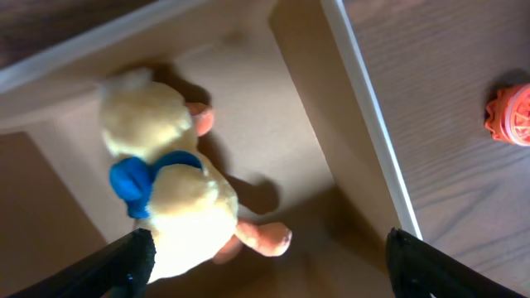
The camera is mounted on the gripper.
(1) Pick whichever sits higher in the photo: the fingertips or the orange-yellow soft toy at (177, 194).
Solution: the orange-yellow soft toy at (177, 194)
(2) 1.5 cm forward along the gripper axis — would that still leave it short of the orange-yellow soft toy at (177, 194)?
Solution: yes
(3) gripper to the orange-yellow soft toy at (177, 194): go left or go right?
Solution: left
